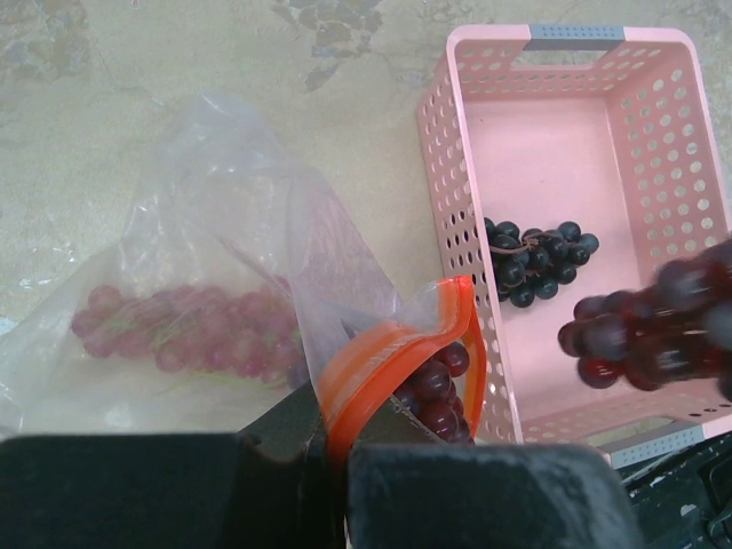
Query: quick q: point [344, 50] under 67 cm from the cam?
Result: yes
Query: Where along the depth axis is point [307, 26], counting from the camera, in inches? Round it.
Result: 13 in
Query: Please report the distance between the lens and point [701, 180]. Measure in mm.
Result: 337 mm
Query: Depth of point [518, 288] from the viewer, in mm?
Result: 335 mm
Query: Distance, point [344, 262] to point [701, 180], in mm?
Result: 281 mm
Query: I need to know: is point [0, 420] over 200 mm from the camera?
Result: yes
